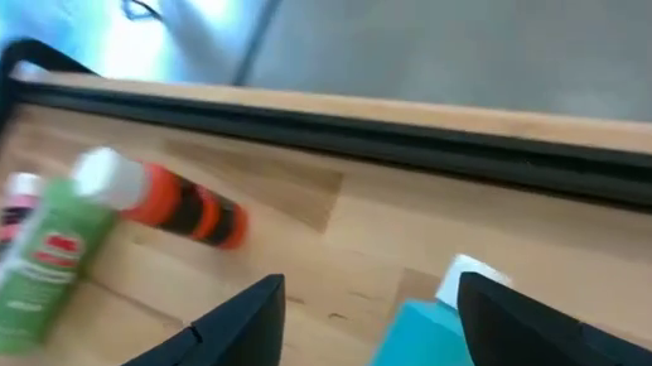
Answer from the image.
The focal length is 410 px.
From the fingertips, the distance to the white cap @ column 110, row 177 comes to 15.0 cm.
